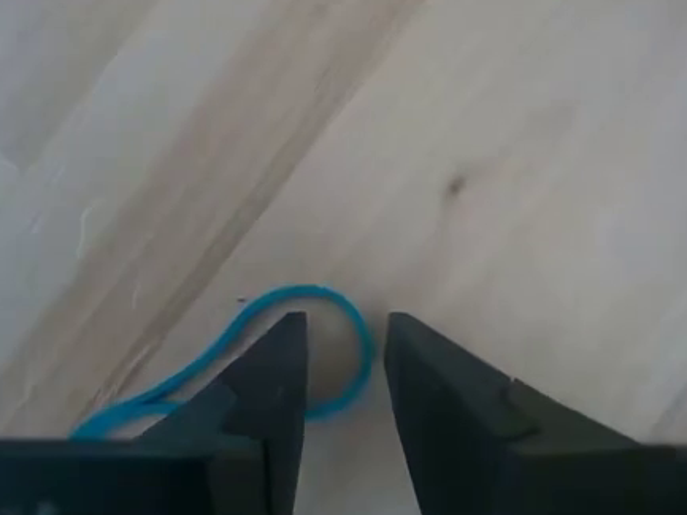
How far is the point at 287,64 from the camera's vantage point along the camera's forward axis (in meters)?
0.088

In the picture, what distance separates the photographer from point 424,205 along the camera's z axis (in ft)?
0.282

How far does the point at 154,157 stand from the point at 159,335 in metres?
0.030

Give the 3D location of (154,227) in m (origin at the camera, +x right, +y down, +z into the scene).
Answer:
(-0.031, -0.005, 0.083)

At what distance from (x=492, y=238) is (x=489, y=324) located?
14 mm

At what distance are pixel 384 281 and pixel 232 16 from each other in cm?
5.2

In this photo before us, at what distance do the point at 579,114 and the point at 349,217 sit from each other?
0.041 metres

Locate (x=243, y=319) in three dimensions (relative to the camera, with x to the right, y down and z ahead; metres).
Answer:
(-0.017, 0.010, 0.085)

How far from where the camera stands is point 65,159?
8.5cm

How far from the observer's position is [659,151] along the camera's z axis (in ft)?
0.293

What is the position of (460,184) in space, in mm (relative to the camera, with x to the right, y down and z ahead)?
(19, -12, 86)

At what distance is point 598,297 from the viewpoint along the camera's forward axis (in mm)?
88

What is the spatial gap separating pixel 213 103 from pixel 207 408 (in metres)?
0.050

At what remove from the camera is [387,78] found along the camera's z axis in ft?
0.286

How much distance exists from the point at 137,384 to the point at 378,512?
0.046 metres

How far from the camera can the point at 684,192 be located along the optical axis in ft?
0.294

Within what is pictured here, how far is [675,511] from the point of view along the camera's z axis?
0.036 m

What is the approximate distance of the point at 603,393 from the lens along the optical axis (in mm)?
89
